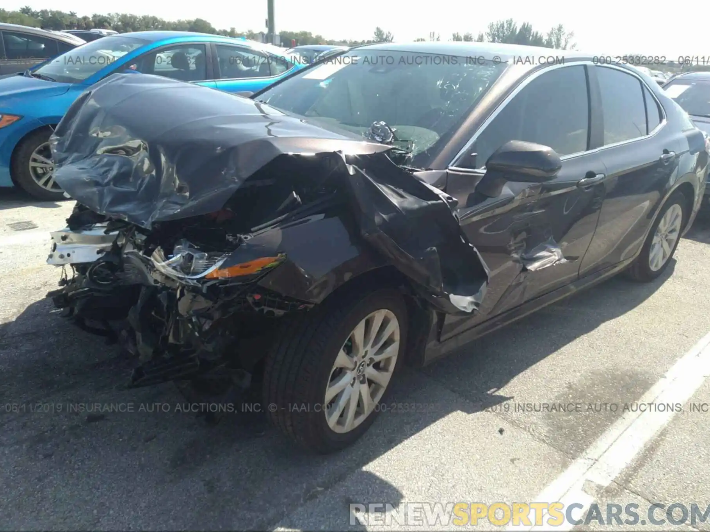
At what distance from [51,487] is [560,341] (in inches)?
122

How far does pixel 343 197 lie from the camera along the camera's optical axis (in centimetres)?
231

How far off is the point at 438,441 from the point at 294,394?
2.87 ft

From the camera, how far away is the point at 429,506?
8.18ft

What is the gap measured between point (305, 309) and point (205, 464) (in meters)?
0.87

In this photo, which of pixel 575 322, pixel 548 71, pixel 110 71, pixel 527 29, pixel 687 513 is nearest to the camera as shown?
pixel 687 513

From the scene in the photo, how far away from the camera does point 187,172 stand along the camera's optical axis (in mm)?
2251

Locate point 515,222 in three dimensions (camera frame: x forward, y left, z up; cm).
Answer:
(304, -83, 23)

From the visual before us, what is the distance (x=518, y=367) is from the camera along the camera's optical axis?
3.59 meters

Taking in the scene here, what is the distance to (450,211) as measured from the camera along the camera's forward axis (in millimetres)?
2467

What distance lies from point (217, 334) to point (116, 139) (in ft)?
3.58

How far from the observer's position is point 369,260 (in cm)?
236

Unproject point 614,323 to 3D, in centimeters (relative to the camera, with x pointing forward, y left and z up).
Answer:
(433, -192, -43)

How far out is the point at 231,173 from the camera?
2.17 meters

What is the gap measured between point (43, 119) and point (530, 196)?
485 centimetres

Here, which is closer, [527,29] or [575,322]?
[575,322]

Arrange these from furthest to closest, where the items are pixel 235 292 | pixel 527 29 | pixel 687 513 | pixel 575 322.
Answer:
pixel 527 29, pixel 575 322, pixel 687 513, pixel 235 292

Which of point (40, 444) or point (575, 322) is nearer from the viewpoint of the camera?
point (40, 444)

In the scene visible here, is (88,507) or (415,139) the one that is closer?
(88,507)

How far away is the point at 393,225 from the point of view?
2.31m

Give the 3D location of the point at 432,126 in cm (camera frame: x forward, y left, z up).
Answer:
(306, -40, 73)

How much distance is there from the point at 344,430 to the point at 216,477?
59cm

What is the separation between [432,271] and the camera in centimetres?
241
